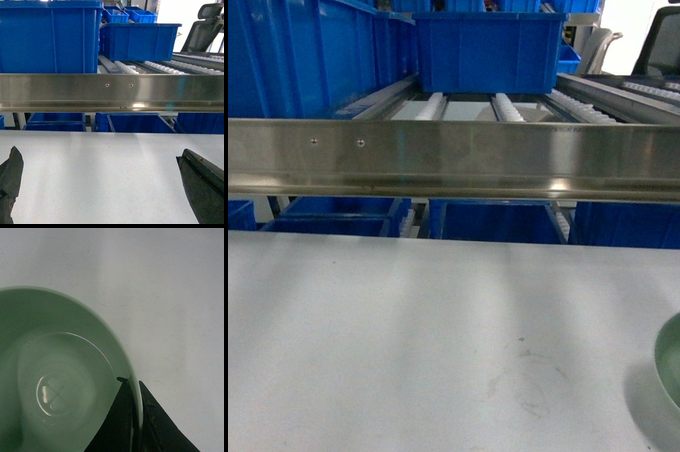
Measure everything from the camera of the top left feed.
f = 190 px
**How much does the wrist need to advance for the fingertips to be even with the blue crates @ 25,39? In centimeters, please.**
38.2 cm.

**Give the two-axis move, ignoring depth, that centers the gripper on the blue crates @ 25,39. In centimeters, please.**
Left: 14.2 cm and up: 0.3 cm.

